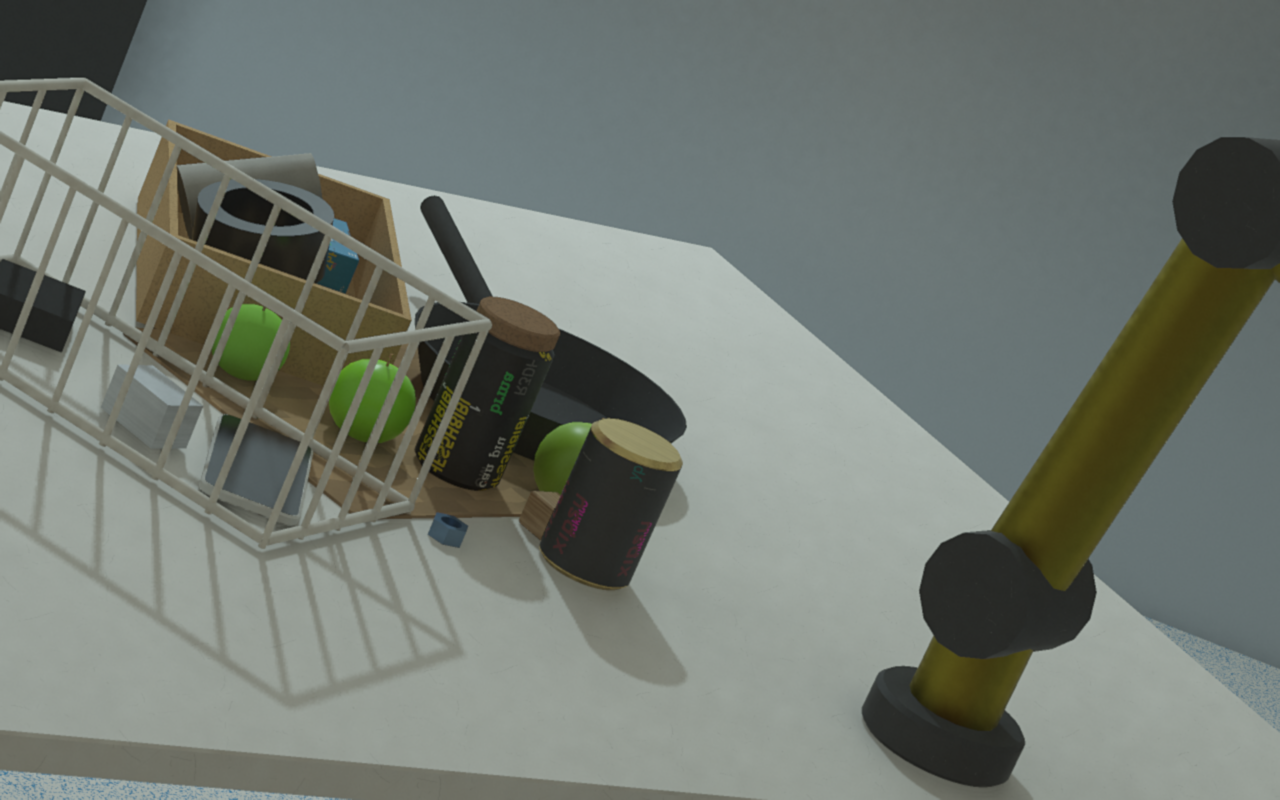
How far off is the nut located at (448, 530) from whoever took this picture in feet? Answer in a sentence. The nut located at (448, 530) appears at a camera distance of 9.2 feet.
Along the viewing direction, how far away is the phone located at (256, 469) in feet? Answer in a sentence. The distance from the camera to the phone located at (256, 469) is 9.0 feet.
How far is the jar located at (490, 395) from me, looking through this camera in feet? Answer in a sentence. Along the camera's viewing axis, the jar located at (490, 395) is 9.5 feet out.
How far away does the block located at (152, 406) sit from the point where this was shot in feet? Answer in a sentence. The camera is separated from the block located at (152, 406) by 9.0 feet.
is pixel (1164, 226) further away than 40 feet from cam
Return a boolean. false
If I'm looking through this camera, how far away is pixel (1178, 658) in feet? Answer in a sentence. Looking through the camera, pixel (1178, 658) is about 10.7 feet away.
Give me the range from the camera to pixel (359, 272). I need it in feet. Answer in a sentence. Measured from the camera, pixel (359, 272) is 10.7 feet away.
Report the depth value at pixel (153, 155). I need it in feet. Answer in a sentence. The z-distance from the camera to pixel (153, 155) is 11.1 feet.
